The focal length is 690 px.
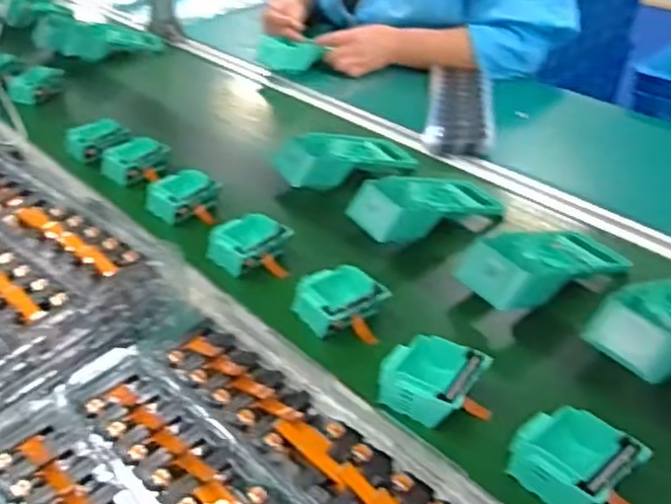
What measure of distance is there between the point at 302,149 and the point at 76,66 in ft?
2.364

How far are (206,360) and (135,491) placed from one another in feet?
0.471

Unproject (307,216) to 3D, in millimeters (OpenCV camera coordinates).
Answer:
(-38, -47, 937)

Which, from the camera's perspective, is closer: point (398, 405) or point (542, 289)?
point (398, 405)

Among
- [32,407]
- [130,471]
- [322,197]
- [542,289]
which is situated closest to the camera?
[130,471]

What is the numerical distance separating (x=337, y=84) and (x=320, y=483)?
919mm

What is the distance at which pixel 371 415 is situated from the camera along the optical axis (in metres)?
0.574

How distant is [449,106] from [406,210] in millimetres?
360

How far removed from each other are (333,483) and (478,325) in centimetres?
30.8

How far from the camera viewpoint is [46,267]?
2.158ft

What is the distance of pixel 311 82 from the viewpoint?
129.9 cm

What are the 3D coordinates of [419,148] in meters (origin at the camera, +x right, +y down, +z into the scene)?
(0.124, -0.154, 1.072)

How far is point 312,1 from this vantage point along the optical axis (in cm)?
145.4

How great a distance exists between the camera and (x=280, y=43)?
1311 millimetres

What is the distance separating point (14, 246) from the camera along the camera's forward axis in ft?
2.246

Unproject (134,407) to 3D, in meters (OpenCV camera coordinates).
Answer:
(-0.170, 0.132, 0.568)

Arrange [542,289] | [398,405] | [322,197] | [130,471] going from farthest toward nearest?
1. [322,197]
2. [542,289]
3. [398,405]
4. [130,471]

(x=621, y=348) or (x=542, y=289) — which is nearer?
(x=621, y=348)

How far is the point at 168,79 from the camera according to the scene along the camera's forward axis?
1405mm

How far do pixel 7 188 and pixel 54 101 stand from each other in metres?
0.512

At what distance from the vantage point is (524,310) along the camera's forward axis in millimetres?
756

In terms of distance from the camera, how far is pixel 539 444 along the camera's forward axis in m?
0.564
